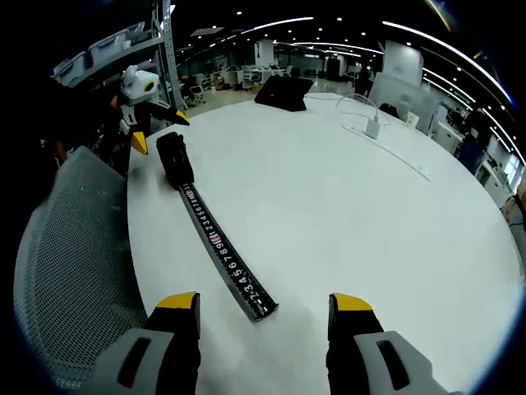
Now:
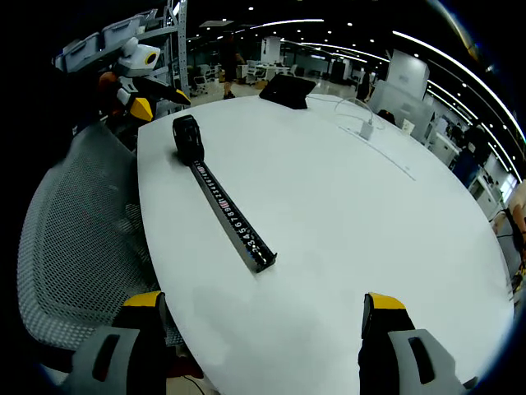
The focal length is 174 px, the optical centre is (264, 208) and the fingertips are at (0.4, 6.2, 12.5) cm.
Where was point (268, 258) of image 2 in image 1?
[269, 307]
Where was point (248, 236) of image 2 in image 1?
[245, 280]
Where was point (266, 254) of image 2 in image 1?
[267, 303]
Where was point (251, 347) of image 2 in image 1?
out of view
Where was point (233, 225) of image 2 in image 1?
[227, 267]
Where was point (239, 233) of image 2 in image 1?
[234, 276]
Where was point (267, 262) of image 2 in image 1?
[268, 311]
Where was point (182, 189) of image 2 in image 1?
[171, 216]
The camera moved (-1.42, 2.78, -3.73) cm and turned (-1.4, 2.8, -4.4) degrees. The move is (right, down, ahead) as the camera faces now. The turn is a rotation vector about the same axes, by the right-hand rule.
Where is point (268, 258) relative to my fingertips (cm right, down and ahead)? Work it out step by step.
Match in image 1: (269, 307)
Lens distortion: too large to triangulate
Depth by eye ≈ 18.5 cm
Right of the camera ≈ 0.4 cm
Down from the camera ≈ 5.5 cm
Offset = (right, down, depth) − fingertips = (0.4, 5.5, 18.5) − (0.4, 6.2, 12.5) = (0.0, -0.7, 6.0) cm
If I closed now, would that point be between the fingertips? no
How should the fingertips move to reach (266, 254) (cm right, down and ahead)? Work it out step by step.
Match in image 1: (267, 303)
Lens distortion: too large to triangulate
Depth by eye ≈ 18.8 cm
Right of the camera ≈ 0.3 cm
Down from the camera ≈ 5.1 cm
Offset = (right, down, depth) − fingertips = (0.3, 5.1, 18.8) − (0.4, 6.2, 12.5) = (-0.1, -1.1, 6.3) cm
If I closed now, would that point be between the fingertips? no
